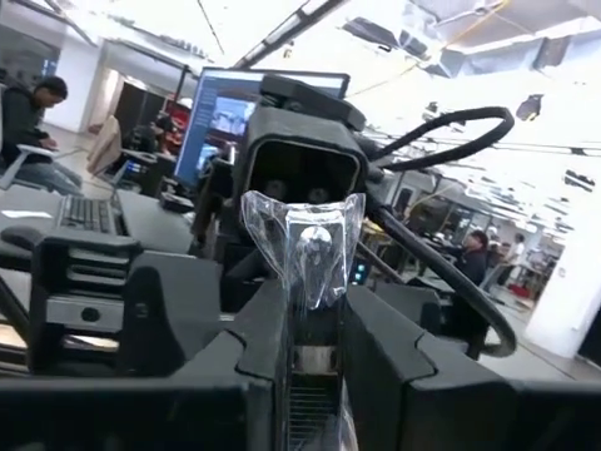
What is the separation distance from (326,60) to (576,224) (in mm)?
3874

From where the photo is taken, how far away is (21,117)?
122.35 inches

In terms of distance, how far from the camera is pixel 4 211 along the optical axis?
3.427 ft

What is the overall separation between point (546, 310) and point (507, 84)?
9.918 feet

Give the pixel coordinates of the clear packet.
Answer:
(306,328)

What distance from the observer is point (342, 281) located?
0.322 feet

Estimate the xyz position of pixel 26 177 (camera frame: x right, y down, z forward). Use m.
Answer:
(-2.048, -0.361, 2.892)

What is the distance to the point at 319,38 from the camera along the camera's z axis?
5.172m

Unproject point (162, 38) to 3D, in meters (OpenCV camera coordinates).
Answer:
(-1.821, -2.458, 5.212)

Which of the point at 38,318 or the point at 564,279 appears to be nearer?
the point at 38,318

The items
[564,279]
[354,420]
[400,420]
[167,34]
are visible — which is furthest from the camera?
[564,279]

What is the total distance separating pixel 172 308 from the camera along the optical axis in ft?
0.432

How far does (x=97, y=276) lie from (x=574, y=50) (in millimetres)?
5843

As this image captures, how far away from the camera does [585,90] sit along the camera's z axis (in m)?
4.854

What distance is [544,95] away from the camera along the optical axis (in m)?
5.086

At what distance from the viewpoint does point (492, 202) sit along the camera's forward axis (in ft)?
18.430

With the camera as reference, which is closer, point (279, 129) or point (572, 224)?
point (279, 129)

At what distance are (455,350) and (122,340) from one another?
0.370ft
